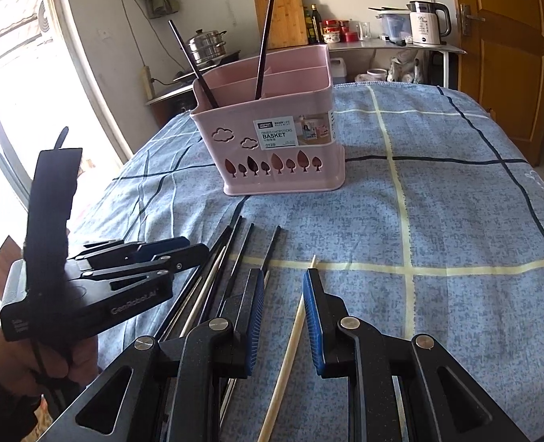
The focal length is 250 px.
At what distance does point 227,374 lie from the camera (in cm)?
6.7

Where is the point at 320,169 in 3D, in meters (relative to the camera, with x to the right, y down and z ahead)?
(0.050, -0.054, 0.248)

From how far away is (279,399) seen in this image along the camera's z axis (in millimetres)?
129

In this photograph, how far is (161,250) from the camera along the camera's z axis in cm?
20.1

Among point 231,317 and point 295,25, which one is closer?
point 231,317

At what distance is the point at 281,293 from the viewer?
0.616ft

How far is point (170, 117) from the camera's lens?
60.12 inches

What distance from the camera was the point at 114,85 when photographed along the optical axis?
42.32 inches

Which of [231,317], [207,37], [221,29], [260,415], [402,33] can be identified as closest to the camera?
[231,317]

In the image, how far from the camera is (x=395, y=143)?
28.2 centimetres

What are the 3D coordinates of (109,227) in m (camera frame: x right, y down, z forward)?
(-0.255, 0.012, 0.326)

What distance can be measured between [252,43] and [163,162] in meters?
1.420

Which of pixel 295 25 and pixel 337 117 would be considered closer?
pixel 337 117

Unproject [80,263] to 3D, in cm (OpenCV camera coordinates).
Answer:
(-14.8, 3.3, 14.5)

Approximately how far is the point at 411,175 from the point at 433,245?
97 mm

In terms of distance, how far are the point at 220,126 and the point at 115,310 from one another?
194mm

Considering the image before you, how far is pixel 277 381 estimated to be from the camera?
5.43 inches

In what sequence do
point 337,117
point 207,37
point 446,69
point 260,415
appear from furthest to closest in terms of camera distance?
point 207,37
point 446,69
point 337,117
point 260,415

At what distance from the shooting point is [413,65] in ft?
3.476

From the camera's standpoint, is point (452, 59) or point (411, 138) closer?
point (411, 138)

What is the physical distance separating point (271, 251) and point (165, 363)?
15.9 cm

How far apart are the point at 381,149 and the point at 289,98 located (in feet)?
0.499

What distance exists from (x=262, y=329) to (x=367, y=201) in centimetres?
15.2
